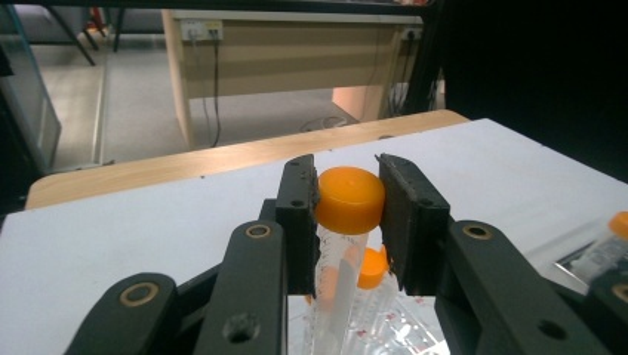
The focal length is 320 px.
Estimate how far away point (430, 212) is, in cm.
7.7
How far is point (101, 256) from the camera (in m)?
0.30
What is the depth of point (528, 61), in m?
1.16
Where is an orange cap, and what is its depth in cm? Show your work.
Pixel: (350, 207)
Edges: (320, 198), (382, 204)
Size in the image = √((382 − 320)² + (204 − 198)²) = 62 px
True size ≈ 1.9 cm
Distance = focal length × true size / size in the image = 320 × 1.9 / 62 = 9.8 cm
